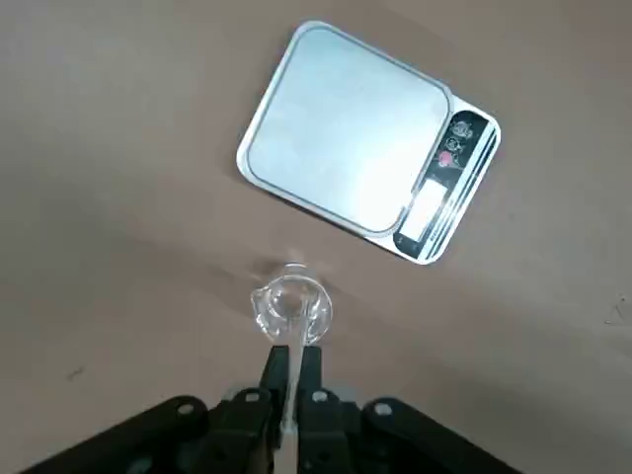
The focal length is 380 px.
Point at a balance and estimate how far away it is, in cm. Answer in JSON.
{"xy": [348, 167], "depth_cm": 32.3}
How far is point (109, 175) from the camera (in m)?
0.347
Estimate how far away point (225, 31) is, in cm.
33.8
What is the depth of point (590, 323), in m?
0.386
